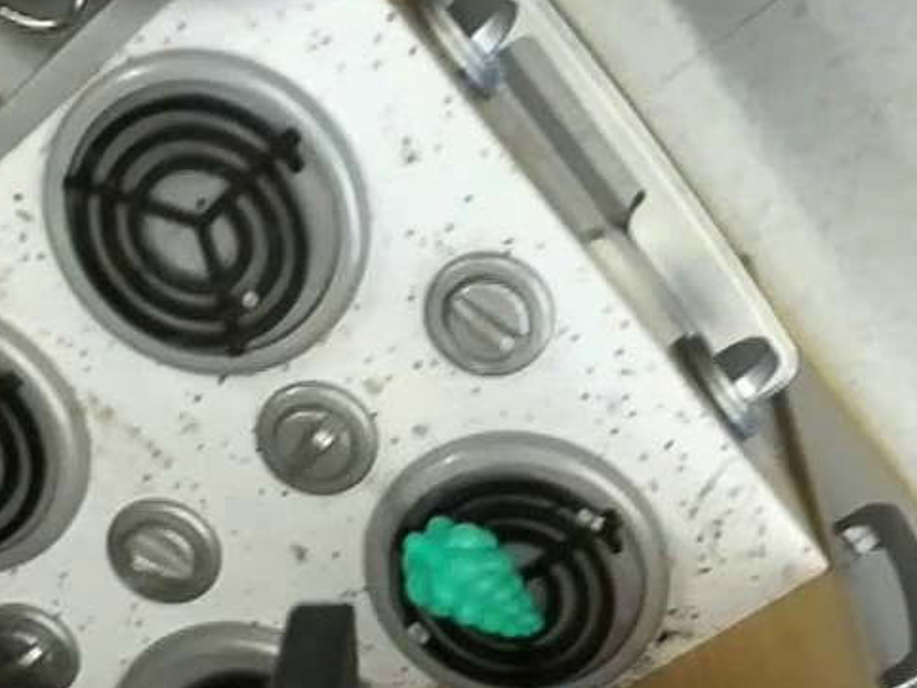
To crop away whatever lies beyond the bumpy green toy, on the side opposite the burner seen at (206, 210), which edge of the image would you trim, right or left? right
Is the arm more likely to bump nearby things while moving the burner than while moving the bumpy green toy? yes
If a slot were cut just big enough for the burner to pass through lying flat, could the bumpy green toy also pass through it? yes
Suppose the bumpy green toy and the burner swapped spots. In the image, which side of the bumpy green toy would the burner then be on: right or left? right
